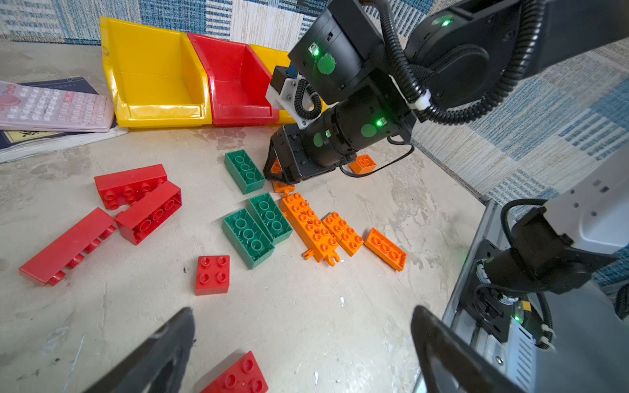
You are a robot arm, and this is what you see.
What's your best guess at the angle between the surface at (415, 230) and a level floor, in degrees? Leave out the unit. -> 0
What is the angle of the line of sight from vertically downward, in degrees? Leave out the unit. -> 46
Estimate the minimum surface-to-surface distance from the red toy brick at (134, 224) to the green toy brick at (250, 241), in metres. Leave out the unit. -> 0.055
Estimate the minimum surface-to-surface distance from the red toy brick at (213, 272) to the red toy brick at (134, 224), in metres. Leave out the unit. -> 0.064
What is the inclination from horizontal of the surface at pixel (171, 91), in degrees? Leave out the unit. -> 3
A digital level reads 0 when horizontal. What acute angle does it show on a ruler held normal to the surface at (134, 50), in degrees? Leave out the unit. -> 2
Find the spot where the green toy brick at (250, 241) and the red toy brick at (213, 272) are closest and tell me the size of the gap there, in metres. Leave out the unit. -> 0.015
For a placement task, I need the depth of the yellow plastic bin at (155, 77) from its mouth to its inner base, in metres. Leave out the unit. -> 0.077
